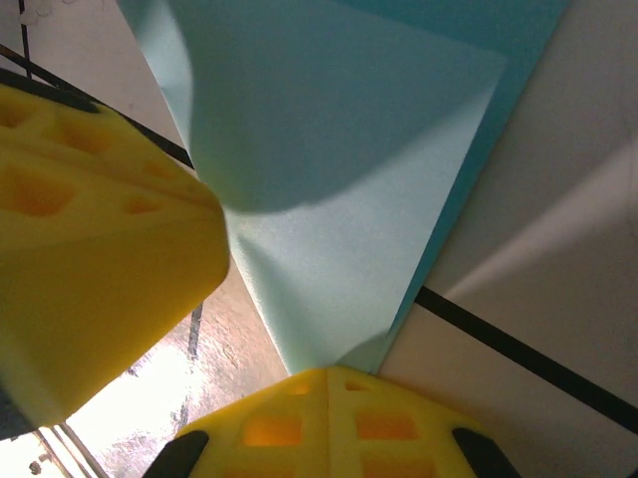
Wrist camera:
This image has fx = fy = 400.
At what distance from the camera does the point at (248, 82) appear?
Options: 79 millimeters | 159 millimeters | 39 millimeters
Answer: 79 millimeters
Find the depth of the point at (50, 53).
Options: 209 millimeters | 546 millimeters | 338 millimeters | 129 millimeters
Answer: 129 millimeters
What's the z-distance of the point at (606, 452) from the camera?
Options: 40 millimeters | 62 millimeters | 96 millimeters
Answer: 62 millimeters
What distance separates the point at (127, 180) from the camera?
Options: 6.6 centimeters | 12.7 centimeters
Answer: 6.6 centimeters
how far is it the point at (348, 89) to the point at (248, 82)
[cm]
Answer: 2.3 centimeters
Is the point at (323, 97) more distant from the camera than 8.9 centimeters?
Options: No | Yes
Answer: No
